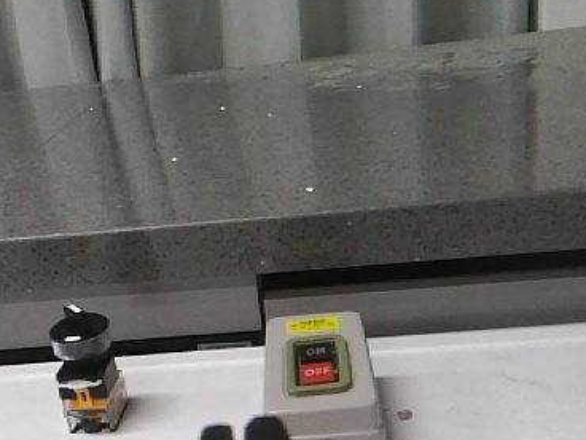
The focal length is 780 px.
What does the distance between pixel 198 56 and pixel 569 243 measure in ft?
2.536

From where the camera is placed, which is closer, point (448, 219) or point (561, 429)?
point (561, 429)

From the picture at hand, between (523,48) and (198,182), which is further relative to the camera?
(523,48)

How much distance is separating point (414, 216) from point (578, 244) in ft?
0.340

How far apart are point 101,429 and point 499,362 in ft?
0.815

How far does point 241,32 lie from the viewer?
1157mm

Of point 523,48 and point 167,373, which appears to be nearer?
point 167,373

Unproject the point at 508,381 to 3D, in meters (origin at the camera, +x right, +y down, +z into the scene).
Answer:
(0.128, 0.097, 0.475)

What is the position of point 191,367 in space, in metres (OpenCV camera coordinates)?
(-0.068, 0.099, 0.521)

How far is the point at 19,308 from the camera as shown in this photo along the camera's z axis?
21.10 inches

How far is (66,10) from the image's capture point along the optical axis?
1.082 metres

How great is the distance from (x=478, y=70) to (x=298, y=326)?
537 millimetres

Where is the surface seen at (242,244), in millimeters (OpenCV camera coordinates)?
(-33, 16, 508)

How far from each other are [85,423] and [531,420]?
255mm

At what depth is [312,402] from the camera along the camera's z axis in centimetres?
38.3

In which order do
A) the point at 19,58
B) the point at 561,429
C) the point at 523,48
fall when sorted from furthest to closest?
the point at 19,58 > the point at 523,48 > the point at 561,429

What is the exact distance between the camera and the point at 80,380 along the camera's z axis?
442 millimetres

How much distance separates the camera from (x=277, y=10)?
1.123 m

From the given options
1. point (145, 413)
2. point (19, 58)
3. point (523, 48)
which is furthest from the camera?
point (19, 58)

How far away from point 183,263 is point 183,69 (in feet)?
2.278

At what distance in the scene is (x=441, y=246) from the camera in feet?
1.666

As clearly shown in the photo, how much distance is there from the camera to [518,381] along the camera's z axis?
0.475 meters

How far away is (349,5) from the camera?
116.9cm
